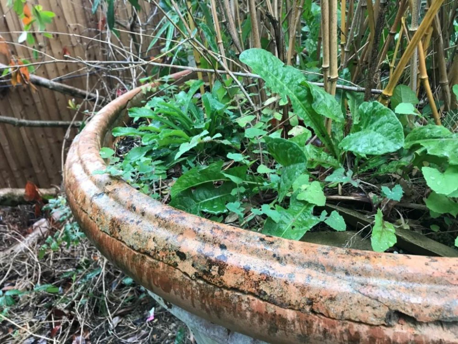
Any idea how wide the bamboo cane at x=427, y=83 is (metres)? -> About 0.011 m
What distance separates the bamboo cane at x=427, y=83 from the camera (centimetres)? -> About 92.8 cm
